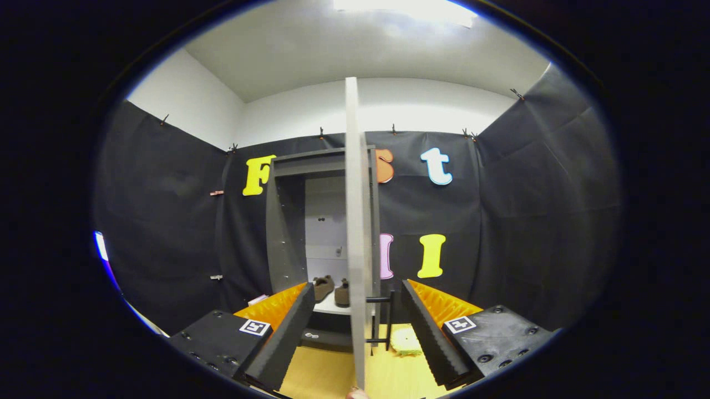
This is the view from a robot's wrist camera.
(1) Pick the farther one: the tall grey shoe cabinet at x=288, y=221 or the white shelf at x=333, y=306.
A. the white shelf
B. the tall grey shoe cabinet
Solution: B
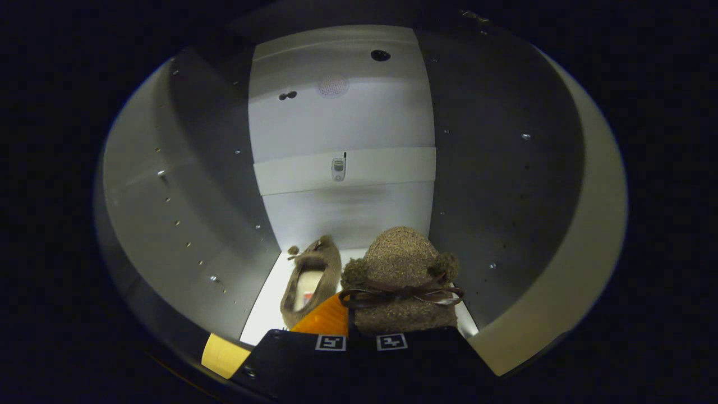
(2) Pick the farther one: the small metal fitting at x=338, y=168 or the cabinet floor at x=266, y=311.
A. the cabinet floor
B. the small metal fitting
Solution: B
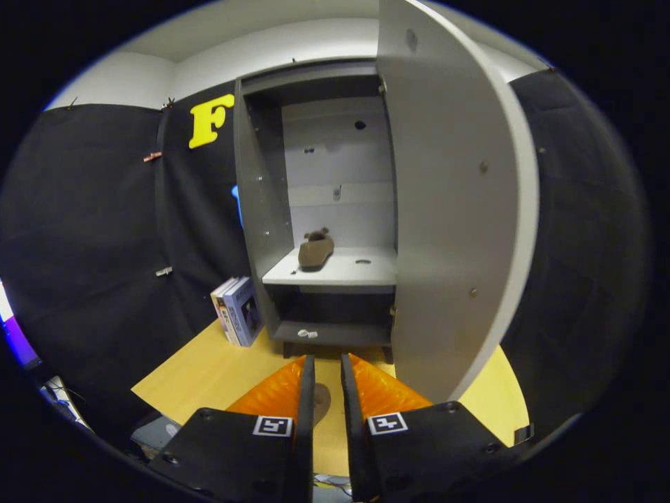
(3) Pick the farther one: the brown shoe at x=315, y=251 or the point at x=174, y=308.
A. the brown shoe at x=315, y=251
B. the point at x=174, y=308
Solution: B
